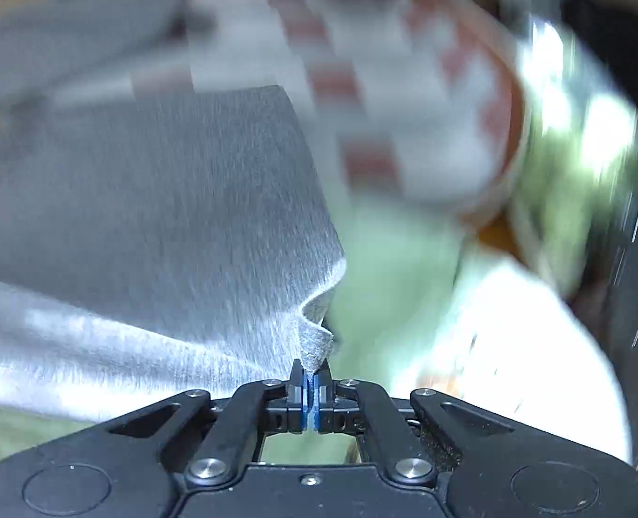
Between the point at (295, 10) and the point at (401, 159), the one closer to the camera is the point at (401, 159).
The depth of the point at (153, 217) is 25.7 cm.
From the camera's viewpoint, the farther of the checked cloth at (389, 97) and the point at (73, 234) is the checked cloth at (389, 97).
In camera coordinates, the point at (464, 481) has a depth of 4.8 cm.
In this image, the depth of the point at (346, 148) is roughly 36.0 cm.
